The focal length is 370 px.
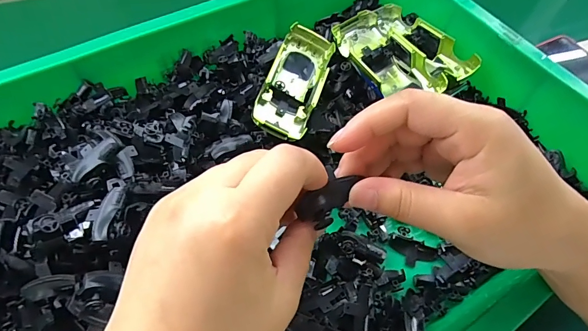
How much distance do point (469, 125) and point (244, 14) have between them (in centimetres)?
30.5

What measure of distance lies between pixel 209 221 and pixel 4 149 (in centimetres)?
26.6

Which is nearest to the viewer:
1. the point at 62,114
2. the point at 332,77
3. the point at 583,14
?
the point at 62,114

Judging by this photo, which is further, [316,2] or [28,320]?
[316,2]

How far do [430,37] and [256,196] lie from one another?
1.148 ft

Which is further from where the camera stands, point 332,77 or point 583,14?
point 583,14

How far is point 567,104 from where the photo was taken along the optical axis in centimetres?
33.6

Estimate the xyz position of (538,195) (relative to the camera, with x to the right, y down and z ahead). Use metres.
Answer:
(0.108, 0.013, 0.162)

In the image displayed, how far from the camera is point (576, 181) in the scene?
1.118ft

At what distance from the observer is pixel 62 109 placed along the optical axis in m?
0.33

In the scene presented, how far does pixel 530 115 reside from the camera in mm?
370

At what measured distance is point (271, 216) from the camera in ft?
0.46

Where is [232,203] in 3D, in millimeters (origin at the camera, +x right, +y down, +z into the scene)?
(-22, 14, 134)

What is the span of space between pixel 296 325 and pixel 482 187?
151 millimetres

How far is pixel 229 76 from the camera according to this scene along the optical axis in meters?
0.38

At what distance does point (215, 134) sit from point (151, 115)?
61 millimetres

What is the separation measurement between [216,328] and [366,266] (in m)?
0.19

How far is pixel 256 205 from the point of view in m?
0.14

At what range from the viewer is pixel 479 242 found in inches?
6.83

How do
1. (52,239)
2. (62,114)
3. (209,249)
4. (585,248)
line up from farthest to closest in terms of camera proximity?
(62,114) → (52,239) → (585,248) → (209,249)

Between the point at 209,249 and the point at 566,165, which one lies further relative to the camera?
the point at 566,165

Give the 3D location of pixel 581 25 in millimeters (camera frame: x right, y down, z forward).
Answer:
(641, -312, 821)

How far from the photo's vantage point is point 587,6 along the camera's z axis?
2.614 feet
